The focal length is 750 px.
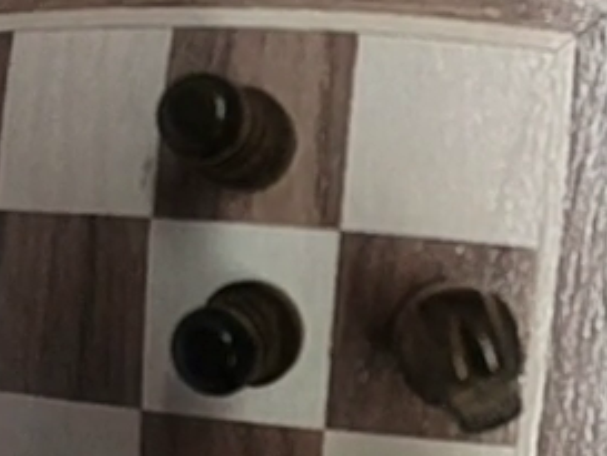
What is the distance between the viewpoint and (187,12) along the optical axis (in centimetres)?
11.7

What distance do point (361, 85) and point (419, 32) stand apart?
0.48 inches

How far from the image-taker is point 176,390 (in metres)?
0.115

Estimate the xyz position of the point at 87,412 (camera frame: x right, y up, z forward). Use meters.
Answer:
(-0.036, -0.029, 0.117)

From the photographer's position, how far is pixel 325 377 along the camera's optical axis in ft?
0.366

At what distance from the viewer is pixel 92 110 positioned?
0.119m

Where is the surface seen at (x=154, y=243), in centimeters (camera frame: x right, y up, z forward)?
(-2.3, -0.2, 11.6)

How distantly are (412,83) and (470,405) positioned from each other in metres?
0.055

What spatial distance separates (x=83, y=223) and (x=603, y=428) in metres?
0.088

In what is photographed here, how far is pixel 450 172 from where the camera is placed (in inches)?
4.33

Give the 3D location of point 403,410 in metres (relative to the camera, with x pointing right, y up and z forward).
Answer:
(0.015, -0.027, 0.110)

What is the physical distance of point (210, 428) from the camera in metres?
0.114

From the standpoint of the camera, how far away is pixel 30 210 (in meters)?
0.120

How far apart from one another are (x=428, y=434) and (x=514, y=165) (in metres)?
0.043

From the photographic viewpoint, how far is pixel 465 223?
109mm

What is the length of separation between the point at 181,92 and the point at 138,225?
33 millimetres

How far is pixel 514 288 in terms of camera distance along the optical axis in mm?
108
